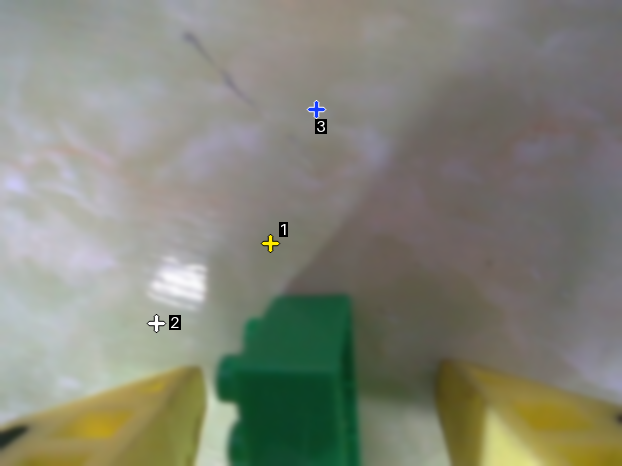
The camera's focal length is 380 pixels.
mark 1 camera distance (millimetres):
92
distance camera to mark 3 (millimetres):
83
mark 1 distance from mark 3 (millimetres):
33
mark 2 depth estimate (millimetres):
104
